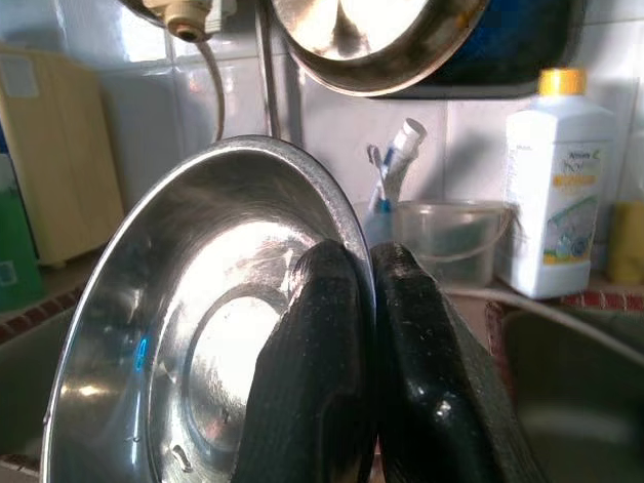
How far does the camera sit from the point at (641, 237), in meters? around 0.439 meters
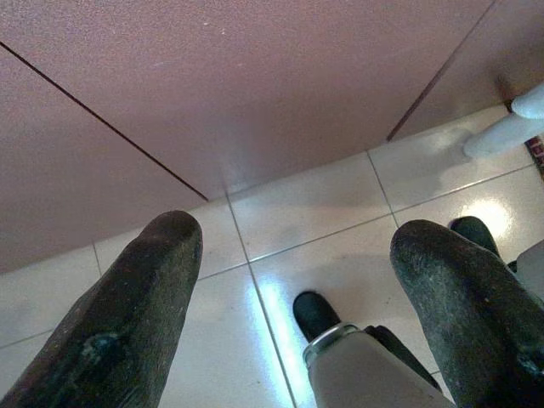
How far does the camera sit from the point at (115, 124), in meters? around 0.297 meters
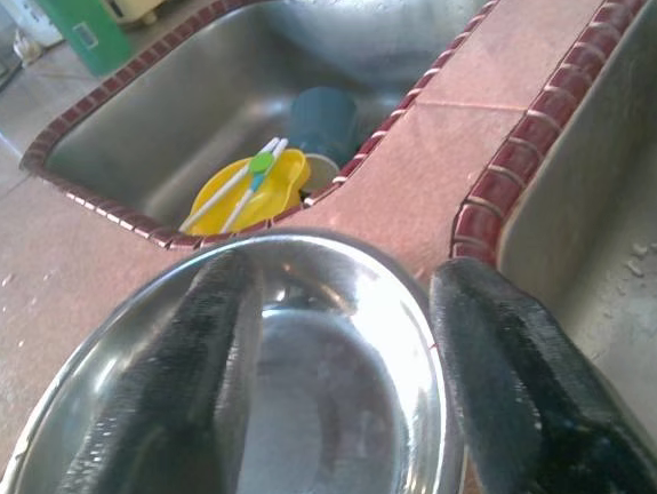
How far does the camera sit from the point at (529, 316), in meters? around 0.076 meters
